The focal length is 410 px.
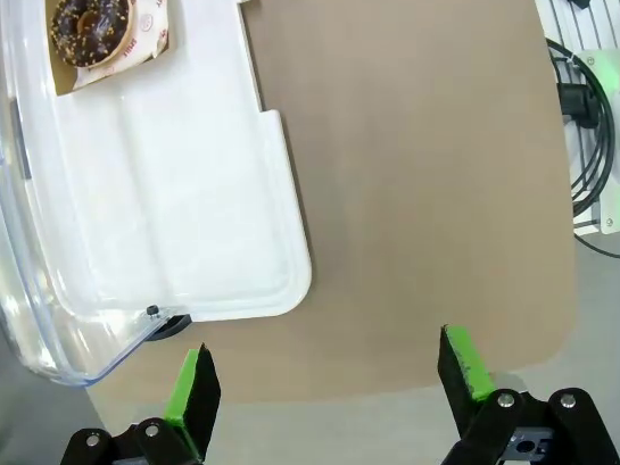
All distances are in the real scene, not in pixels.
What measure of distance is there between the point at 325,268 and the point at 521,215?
190 millimetres

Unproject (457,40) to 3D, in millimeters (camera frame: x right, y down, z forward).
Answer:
(129, -164, 313)

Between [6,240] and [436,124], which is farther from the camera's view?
[436,124]

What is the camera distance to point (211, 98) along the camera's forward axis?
1.142 ft

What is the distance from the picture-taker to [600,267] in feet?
3.031

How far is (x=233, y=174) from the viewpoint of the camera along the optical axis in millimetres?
364

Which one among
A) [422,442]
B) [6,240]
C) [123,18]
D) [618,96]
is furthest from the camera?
[422,442]

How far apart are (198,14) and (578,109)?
0.433 metres

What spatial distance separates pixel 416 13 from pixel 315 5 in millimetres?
88

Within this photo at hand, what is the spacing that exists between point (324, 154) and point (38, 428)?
2.553m

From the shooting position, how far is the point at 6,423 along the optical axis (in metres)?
1.970

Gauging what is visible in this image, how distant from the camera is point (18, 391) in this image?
1.826 meters

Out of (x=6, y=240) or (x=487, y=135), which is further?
(x=487, y=135)

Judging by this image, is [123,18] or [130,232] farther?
[130,232]

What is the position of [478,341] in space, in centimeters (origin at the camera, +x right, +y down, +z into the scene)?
(17.0, 10.9, 38.2)

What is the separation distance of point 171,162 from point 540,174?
34.3 centimetres

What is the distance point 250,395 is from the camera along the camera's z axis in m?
0.437

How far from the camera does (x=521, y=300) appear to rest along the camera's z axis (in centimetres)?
36.4

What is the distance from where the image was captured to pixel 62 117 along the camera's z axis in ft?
1.244

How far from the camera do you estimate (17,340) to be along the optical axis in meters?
0.251

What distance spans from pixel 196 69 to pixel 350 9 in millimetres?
148

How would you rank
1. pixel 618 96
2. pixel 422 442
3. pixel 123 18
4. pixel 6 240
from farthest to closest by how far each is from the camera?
pixel 422 442
pixel 618 96
pixel 123 18
pixel 6 240

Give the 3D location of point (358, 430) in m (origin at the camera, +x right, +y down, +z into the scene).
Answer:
(0.163, 0.635, 1.216)
